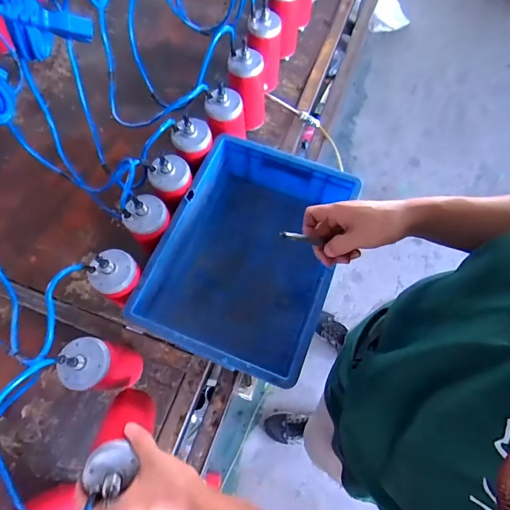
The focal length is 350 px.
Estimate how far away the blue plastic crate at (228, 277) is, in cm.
65.5
